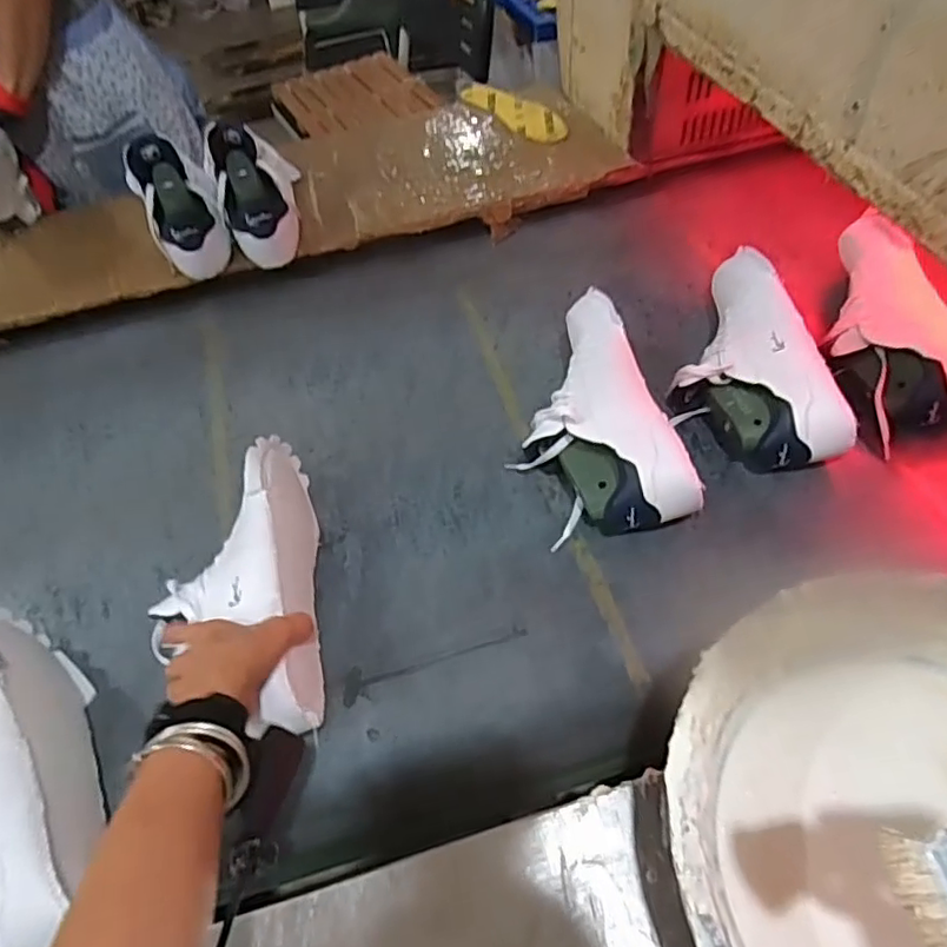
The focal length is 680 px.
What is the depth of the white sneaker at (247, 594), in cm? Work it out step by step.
Opposite edges: (251, 445), (258, 739)
Real size across the line of sight ≈ 25.9 cm
Size in the image = √((258 − 251)² + (739 − 445)²) = 294 px
Depth = focal length × real size / size in the image = 680 × 25.9 / 294 = 59.9 cm
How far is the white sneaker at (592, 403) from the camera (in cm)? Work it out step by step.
Opposite edges: (582, 295), (692, 515)
Real size across the line of sight ≈ 24.8 cm
Size in the image = √((692 − 582)² + (515 − 295)²) = 246 px
Depth = focal length × real size / size in the image = 680 × 24.8 / 246 = 68.6 cm
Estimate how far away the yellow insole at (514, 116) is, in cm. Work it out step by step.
Opposite edges: (462, 89), (567, 136)
Real size across the line of sight ≈ 18.8 cm
Size in the image = √((567 − 462)² + (136 − 89)²) = 115 px
Depth = focal length × real size / size in the image = 680 × 18.8 / 115 = 111.2 cm
